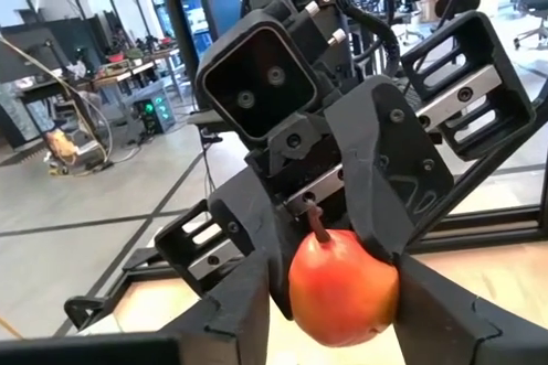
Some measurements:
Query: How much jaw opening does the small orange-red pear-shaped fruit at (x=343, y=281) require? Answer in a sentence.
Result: My estimate is 2.9 centimetres.
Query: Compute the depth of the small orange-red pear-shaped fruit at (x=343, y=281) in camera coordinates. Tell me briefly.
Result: Somewhere near 8.6 centimetres.
